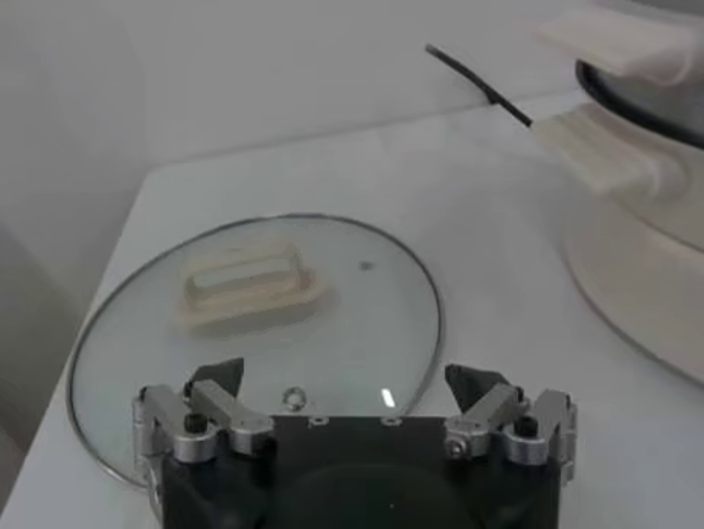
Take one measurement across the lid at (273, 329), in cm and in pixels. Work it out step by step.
True size ~ 28.1 cm
Edges: (69, 383), (435, 287)
Size in pixels = sqrt((435 - 69)**2 + (383 - 287)**2) = 378 px
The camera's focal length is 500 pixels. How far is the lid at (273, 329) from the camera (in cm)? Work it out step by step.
Depth = focal length * true size / size in pixels = 500 * 28.1 / 378 = 37.2 cm
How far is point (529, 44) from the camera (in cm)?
61.0
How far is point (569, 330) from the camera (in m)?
0.342
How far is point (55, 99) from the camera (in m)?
0.583
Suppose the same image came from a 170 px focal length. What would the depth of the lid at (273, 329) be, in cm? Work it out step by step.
Depth = focal length * true size / size in pixels = 170 * 28.1 / 378 = 12.6 cm
